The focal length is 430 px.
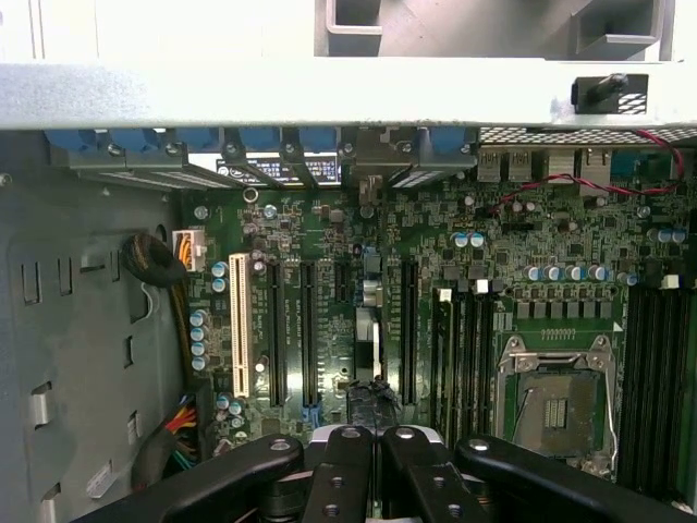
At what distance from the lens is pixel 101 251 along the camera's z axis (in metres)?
0.18

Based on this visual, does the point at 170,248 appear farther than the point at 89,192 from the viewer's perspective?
Yes

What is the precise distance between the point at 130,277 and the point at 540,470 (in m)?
0.19

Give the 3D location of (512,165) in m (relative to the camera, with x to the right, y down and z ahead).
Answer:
(0.093, -0.057, 0.241)

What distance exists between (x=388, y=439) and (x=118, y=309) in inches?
5.86

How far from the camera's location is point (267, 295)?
0.853 feet

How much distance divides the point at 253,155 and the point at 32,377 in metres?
0.11

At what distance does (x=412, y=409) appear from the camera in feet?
0.89

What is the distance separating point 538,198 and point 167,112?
22.2 centimetres

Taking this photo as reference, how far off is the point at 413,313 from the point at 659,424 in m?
0.18

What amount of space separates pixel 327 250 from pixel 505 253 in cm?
10.9

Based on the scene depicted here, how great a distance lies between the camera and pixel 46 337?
0.15 meters

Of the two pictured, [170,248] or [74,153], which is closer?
[74,153]

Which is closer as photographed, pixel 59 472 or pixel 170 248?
pixel 59 472

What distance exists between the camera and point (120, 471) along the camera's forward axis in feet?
0.65

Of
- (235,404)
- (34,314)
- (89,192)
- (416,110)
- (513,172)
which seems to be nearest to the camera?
(416,110)

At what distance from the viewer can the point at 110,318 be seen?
0.19m

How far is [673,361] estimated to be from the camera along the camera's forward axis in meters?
0.27

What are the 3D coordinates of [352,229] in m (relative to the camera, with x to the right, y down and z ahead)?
(0.003, -0.022, 0.260)

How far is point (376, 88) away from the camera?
0.11 metres

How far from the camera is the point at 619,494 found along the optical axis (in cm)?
8.1

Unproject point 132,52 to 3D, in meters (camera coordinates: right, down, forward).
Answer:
(-0.135, -0.134, 0.265)

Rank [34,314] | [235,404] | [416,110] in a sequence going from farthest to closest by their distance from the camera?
[235,404]
[34,314]
[416,110]
